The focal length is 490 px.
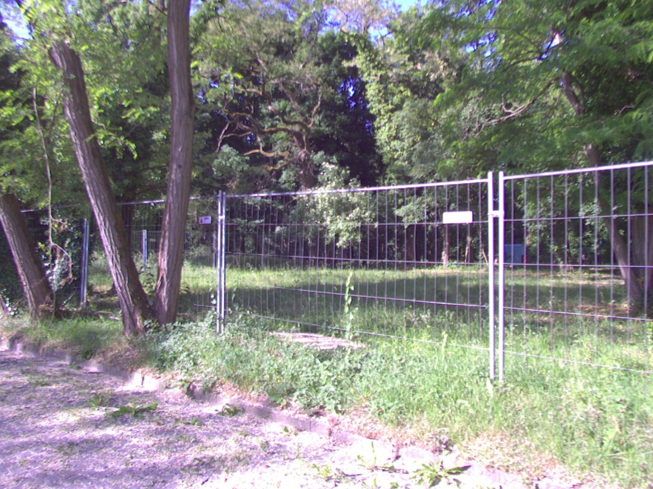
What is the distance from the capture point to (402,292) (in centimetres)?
1257

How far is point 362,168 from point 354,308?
81.6ft

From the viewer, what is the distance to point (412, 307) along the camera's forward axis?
945cm

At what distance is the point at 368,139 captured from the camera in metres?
32.9

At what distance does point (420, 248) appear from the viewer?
1200 inches

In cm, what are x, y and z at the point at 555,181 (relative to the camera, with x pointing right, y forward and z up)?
(503, 1075, 136)

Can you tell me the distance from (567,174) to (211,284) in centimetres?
854

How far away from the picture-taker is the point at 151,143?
10.8 metres

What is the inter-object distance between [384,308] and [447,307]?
1350mm

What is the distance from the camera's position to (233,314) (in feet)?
29.1

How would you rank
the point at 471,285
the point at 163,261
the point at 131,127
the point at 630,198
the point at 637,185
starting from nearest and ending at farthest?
the point at 163,261
the point at 630,198
the point at 637,185
the point at 131,127
the point at 471,285

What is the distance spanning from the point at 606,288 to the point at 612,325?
796 centimetres

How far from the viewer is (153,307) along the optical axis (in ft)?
21.1

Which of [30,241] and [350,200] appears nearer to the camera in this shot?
[30,241]

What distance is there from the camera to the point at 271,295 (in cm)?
1231

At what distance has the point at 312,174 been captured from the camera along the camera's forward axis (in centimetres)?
2864

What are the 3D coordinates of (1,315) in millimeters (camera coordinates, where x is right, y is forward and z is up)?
(-5371, 8299, -1131)

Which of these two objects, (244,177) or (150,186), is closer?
(150,186)

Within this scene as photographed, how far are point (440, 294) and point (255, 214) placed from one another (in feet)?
79.2

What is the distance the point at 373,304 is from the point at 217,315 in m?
3.42

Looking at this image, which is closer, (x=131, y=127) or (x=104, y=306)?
(x=104, y=306)

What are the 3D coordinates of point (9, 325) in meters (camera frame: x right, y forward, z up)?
(-4.99, 7.88, -1.24)

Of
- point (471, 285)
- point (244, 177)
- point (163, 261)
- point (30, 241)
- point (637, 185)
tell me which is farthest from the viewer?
point (471, 285)
